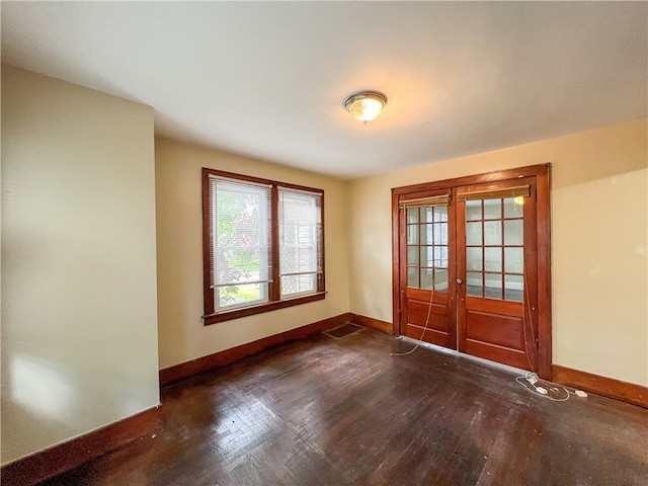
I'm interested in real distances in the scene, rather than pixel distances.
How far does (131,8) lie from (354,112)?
4.47 feet

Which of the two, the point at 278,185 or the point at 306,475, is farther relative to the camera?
the point at 278,185

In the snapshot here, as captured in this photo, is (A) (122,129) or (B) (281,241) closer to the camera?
(A) (122,129)

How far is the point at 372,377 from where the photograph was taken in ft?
8.84

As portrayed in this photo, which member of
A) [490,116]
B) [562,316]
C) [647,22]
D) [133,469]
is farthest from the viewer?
[562,316]

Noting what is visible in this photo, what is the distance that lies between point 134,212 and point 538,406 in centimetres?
380

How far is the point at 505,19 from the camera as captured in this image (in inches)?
47.2

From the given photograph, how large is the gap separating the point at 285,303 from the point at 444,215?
8.49 ft

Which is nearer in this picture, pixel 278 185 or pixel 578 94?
pixel 578 94

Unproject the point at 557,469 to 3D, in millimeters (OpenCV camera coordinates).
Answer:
(1504, 1458, 1579)

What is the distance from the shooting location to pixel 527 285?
2.75 meters

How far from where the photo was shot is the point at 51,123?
1.61 metres

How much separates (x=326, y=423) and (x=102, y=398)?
1.66 metres

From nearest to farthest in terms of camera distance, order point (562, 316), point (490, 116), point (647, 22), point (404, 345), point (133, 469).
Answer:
point (647, 22) → point (133, 469) → point (490, 116) → point (562, 316) → point (404, 345)

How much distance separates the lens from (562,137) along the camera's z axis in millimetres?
2557

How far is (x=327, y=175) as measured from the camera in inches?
165

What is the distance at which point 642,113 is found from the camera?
209 centimetres

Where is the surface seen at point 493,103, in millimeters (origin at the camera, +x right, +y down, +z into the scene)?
(1337, -1098, 1933)

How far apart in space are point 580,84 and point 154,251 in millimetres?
3394

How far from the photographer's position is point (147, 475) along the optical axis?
1.55 metres

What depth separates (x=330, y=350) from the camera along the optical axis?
336 cm

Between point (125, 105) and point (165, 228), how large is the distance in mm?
1173

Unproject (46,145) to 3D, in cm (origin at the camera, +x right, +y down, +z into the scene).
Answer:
(-180, -63, 159)
